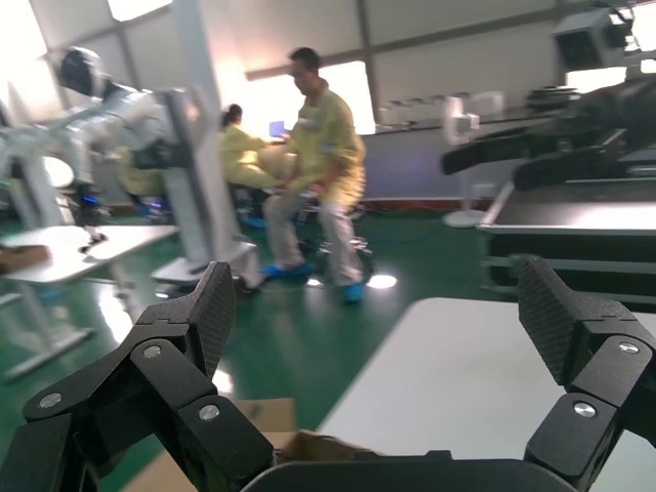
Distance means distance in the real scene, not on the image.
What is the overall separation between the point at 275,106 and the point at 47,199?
2254 mm

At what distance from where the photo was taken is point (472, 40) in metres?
3.427

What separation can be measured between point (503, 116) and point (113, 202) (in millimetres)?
4978

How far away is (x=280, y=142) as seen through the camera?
4.384m

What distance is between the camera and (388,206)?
13.291ft

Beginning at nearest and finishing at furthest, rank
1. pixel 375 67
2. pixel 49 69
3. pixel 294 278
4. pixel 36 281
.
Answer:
pixel 36 281 < pixel 294 278 < pixel 375 67 < pixel 49 69

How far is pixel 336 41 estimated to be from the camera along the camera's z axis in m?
3.985

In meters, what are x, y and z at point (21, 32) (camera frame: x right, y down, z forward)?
(-3.828, -2.672, 5.714)

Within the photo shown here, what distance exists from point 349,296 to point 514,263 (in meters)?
0.925

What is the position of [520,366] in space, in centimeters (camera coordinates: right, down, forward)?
(29.6, 18.5, 66.9)

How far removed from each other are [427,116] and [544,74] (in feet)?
3.146

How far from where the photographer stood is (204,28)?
4005 millimetres

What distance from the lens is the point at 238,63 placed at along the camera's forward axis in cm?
451.9

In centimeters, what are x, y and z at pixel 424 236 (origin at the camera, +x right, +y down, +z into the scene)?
(71.7, -7.2, 326.9)

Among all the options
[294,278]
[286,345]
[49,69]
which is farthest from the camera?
[49,69]

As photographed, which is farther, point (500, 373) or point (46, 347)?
point (46, 347)

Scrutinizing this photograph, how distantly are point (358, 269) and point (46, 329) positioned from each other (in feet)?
5.836

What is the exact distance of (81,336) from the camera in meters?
2.685

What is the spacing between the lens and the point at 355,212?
406.9 centimetres

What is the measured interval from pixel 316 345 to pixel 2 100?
633.1 centimetres

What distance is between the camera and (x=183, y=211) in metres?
2.566

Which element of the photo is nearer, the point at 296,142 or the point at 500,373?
the point at 500,373

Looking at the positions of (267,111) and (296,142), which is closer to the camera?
(296,142)
